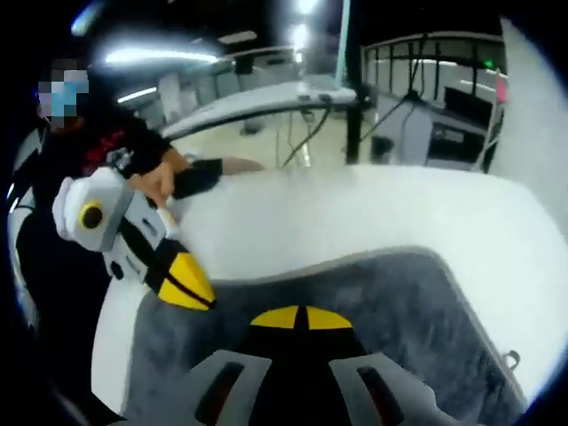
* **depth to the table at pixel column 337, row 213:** 21 cm
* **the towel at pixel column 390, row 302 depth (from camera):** 13 cm
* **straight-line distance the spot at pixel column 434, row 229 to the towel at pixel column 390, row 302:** 12 cm
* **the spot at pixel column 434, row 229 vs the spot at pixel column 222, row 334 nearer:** the spot at pixel column 222, row 334
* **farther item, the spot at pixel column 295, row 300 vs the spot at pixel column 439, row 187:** the spot at pixel column 439, row 187
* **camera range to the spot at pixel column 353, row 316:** 12 cm
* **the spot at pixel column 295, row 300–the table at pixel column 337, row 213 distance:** 11 cm
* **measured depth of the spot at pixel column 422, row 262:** 15 cm
